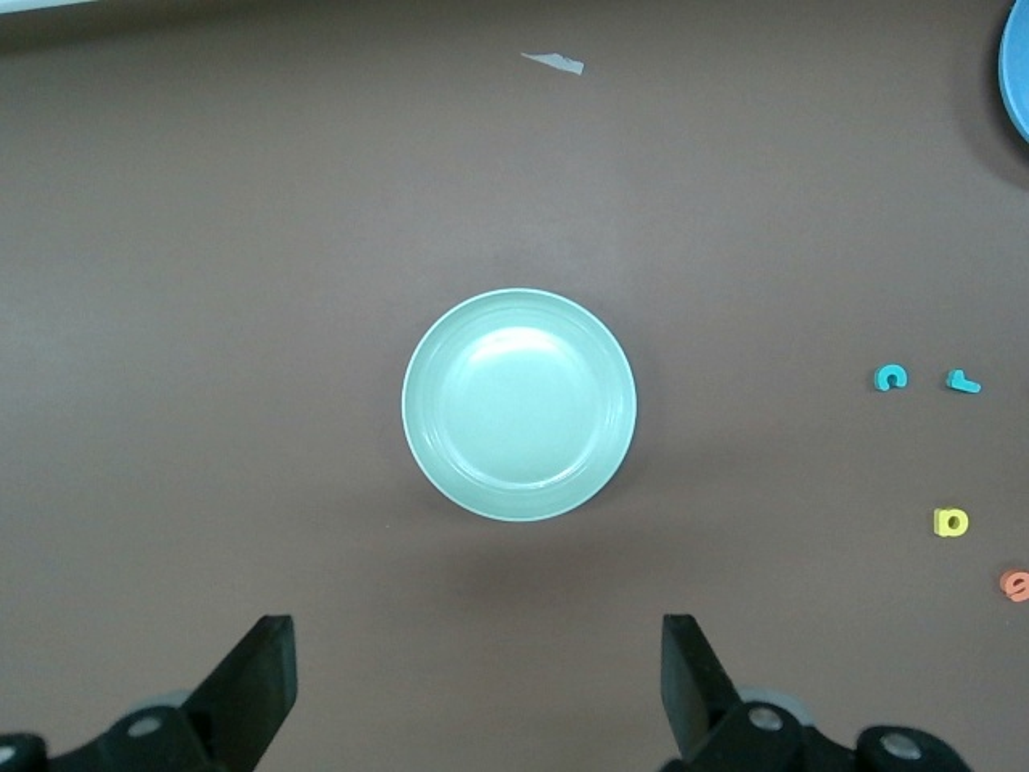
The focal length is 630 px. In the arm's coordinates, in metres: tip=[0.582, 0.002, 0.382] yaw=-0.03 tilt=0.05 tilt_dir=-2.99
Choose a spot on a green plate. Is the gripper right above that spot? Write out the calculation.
Green plate: at (520, 390)
Going straight down, the gripper lands at: (529, 422)
Offset right in the picture ≈ -0.007 m
Offset up in the picture ≈ 0.029 m
Picture right, in the arm's axes = (cos(yaw), sin(yaw)) = (cos(-0.03), sin(-0.03)) = (1.000, -0.030)
Picture up, in the arm's axes = (-sin(yaw), cos(yaw)) = (0.030, 1.000)
Move = offset right * picture right + offset up * picture up = -0.007 * (1.000, -0.030) + 0.029 * (0.030, 1.000) = (-0.006, 0.029) m
New position = tip + move = (0.582, 0.002) + (-0.006, 0.029) = (0.576, 0.031) m
Distance to move = sqrt((-0.006)^2 + 0.029^2) = 0.030 m
Lined up (within 0.02 m)? 0.030 >= 0.02, so no
